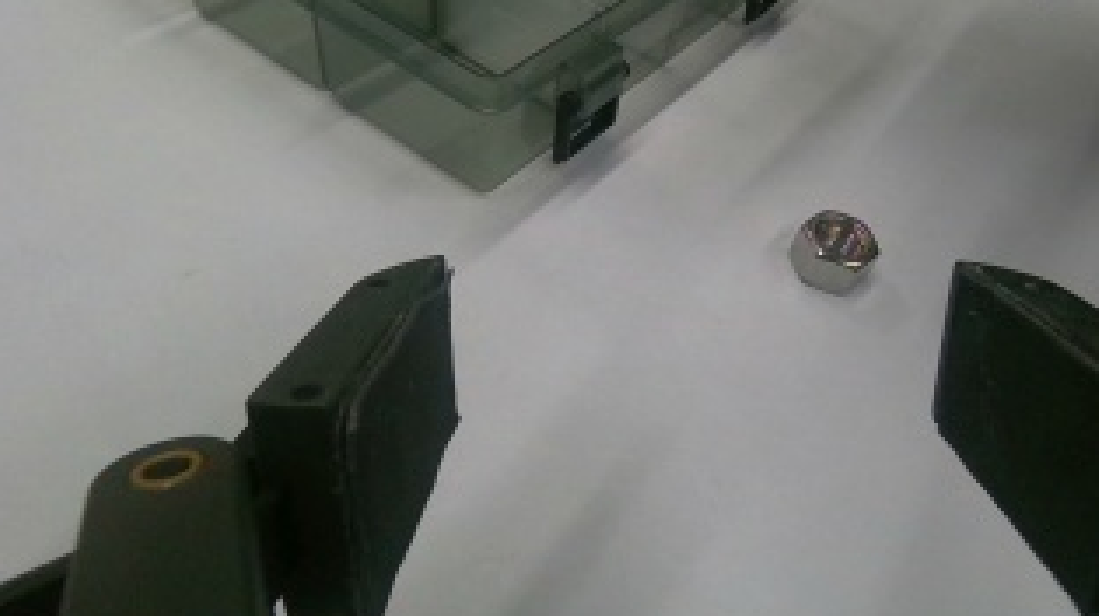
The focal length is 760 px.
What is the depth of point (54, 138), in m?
0.206
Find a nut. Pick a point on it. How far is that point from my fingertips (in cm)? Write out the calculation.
Where the fingertips would meet: pixel (687, 314), depth ≈ 11.2 cm
Nut: pixel (834, 250), depth ≈ 20.8 cm
Forward = object depth - fingertip depth = 20.8 - 11.2 = 9.6 cm
Right of the fingertips ≈ 4.9 cm
Down from the fingertips ≈ -1.6 cm
Straight-line distance = √(forward² + right² + down²) = √(9.6² + 4.9² + (-1.6)²) = 10.9 cm
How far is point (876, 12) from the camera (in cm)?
32.2
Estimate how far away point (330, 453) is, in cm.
6.8
